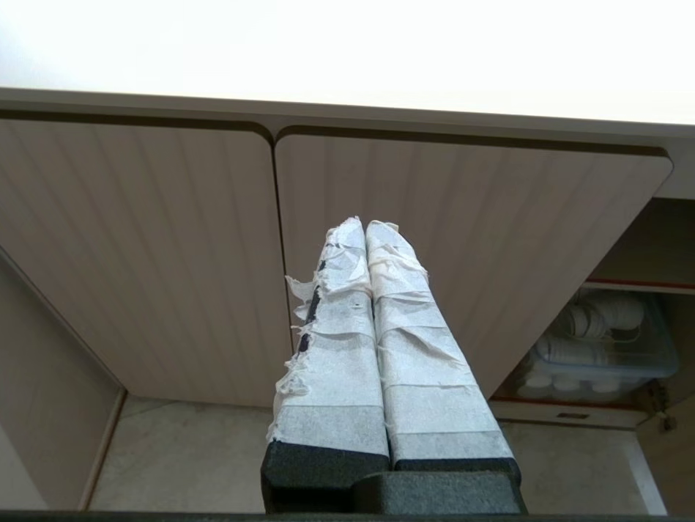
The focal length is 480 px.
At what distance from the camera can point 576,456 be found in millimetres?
1230

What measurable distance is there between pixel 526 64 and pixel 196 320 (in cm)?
65.7

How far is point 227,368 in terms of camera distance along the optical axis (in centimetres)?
103.7

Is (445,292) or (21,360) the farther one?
(21,360)

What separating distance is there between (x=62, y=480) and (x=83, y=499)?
9.6 cm

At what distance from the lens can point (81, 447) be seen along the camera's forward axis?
42.60 inches

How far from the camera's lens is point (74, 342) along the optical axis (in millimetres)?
1005

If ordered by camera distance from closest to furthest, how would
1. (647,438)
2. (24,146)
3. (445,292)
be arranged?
1. (24,146)
2. (445,292)
3. (647,438)

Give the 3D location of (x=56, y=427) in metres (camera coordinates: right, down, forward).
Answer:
(-0.621, 0.355, 0.977)

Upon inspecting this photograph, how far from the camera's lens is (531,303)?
74.0cm

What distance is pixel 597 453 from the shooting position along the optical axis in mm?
1237

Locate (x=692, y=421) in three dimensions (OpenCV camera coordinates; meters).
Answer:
(0.730, 0.341, 1.034)

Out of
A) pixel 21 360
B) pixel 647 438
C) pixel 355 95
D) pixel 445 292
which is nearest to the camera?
pixel 355 95

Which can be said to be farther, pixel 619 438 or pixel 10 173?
pixel 619 438

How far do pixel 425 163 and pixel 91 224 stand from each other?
0.451 metres

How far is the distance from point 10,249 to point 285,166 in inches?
18.84

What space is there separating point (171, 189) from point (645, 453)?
4.105 feet

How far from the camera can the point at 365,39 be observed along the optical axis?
0.539 meters

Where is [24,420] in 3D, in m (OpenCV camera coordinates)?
(-0.614, 0.303, 0.865)

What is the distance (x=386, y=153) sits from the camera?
1.684 feet

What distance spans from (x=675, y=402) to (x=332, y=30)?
1084 mm

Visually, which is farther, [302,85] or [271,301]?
[271,301]

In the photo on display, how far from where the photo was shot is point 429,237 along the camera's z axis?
0.624 meters
